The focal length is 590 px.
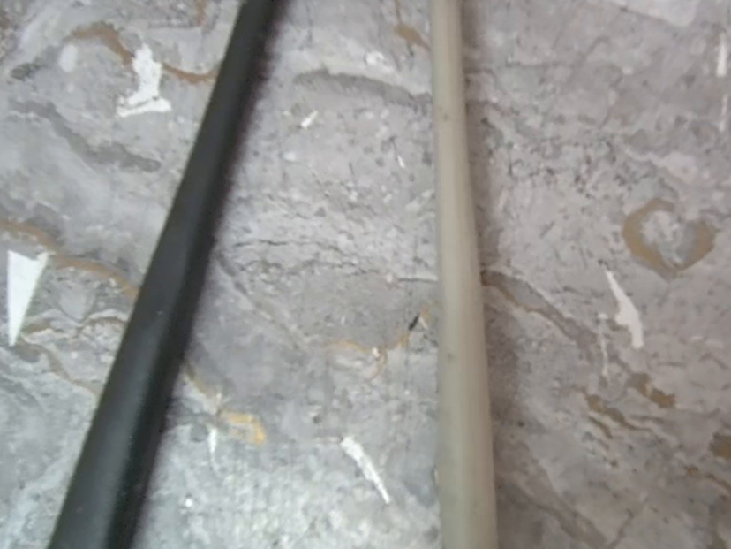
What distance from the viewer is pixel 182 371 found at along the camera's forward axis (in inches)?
5.08

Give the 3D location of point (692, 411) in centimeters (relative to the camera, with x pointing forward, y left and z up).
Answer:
(9.1, -5.5, -2.2)

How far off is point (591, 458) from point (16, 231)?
12.9 cm

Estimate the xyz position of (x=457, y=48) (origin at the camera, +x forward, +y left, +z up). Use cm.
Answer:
(10.6, -1.7, 3.7)

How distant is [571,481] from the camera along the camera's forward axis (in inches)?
3.85

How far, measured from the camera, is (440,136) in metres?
0.106

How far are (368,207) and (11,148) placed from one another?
0.083 m

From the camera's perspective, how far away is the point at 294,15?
121mm

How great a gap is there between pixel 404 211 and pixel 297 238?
2.2cm

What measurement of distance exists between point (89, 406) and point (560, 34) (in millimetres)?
119

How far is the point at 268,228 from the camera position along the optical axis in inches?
4.82

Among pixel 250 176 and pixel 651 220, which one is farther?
pixel 250 176

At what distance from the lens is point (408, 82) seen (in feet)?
0.367

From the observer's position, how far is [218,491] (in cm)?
12.6

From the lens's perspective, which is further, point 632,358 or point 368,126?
point 368,126

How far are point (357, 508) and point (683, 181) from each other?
8.2cm

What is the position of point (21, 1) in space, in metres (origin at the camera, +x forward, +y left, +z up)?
(0.147, 0.071, 0.054)

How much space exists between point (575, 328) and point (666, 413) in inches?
0.81

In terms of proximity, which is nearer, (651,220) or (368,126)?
(651,220)

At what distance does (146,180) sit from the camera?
13.4cm

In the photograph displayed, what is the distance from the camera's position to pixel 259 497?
0.122 meters
